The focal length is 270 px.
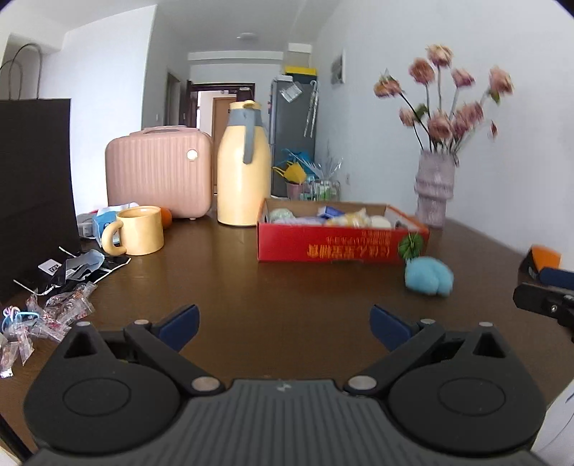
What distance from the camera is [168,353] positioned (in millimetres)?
69

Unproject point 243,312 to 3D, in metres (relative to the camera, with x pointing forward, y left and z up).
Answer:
(0.328, 0.053, -0.092)

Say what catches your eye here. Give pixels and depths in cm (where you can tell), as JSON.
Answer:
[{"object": "red cardboard box", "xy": [341, 248], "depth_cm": 46.8}, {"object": "yellow thermos jug", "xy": [244, 172], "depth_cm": 62.0}, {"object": "yellow mug", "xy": [140, 230], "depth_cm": 45.3}, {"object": "pink case", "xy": [158, 172], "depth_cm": 62.1}, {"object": "black paper bag", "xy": [34, 186]}, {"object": "light blue plush toy", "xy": [428, 278], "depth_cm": 36.9}]

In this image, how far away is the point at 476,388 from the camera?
0.046m

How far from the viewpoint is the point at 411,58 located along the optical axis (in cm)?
105.6

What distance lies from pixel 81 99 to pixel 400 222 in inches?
134.43

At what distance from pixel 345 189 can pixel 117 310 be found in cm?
208.9

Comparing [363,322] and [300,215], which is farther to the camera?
[300,215]

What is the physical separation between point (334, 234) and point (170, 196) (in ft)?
1.457

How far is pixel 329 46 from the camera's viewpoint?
2.397 metres

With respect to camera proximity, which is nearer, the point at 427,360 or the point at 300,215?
the point at 427,360

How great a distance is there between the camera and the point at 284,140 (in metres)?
3.141

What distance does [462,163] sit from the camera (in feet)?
2.761

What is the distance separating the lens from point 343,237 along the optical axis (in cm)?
46.0

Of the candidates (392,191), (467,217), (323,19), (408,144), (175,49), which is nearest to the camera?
(467,217)

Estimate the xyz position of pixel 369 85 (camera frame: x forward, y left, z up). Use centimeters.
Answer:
(160.7, -59.5, 109.1)

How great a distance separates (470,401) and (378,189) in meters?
1.709

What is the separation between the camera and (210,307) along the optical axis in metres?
0.331
